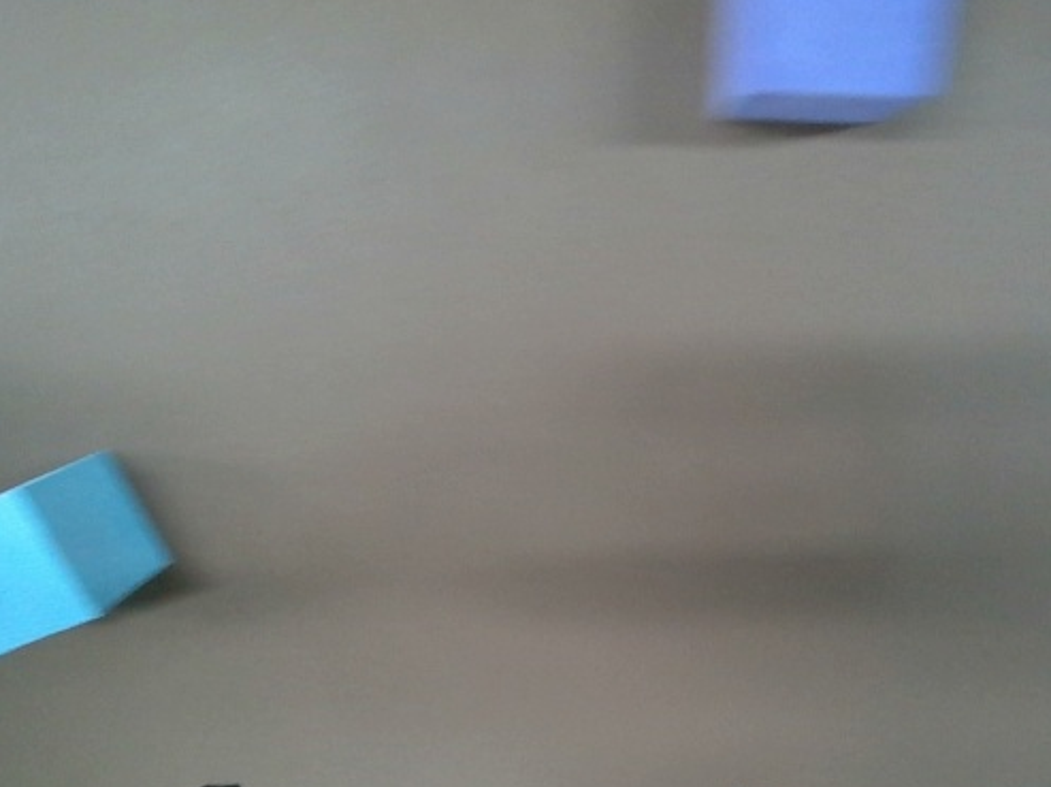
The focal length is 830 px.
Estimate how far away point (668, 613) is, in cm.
38.7
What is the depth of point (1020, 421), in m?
0.35
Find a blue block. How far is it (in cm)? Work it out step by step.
Position in the image: (33, 555)
Edges: (5, 493), (65, 627)
Size in the image = sqrt((65 - 5)^2 + (627 - 493)^2) = 147 px
True size: about 5.9 cm
Depth = focal length * true size / size in the image = 830 * 5.9 / 147 = 33.3 cm
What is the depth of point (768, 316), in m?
0.34
